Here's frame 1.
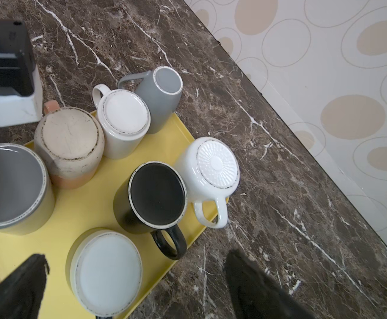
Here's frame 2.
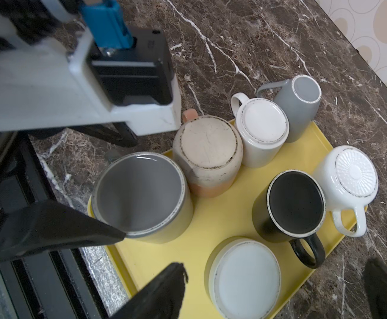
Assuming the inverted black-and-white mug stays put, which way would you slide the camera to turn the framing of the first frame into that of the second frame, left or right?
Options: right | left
left
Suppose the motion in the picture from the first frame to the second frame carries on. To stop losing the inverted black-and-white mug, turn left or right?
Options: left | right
right
